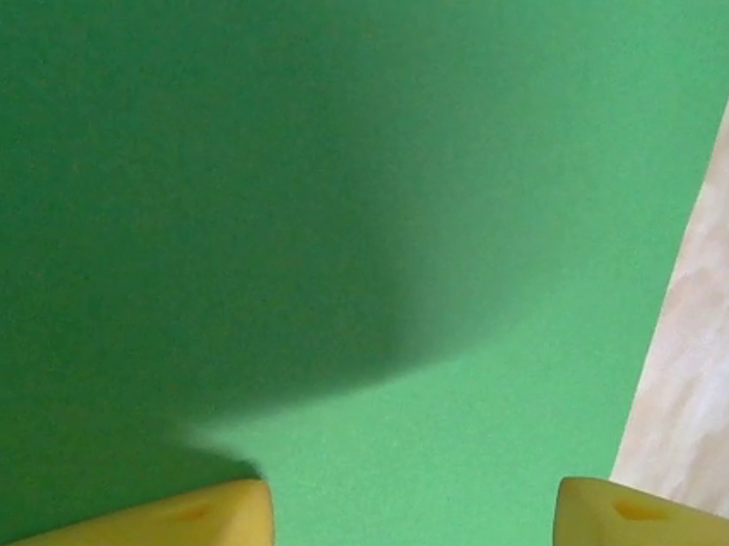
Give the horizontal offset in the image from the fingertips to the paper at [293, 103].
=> For the paper at [293, 103]: 0.5 in left.
